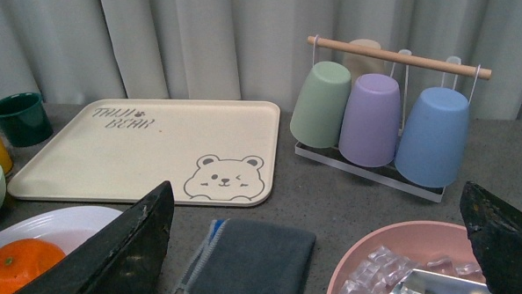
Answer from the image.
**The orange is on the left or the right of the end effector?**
Left.

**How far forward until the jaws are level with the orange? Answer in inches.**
5.8 inches.

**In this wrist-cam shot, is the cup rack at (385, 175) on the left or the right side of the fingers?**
Right.

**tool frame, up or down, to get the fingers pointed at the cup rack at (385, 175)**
Down.

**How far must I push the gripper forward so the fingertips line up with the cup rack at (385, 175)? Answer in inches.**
12.4 inches.

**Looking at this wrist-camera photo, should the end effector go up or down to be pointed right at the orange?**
Down.

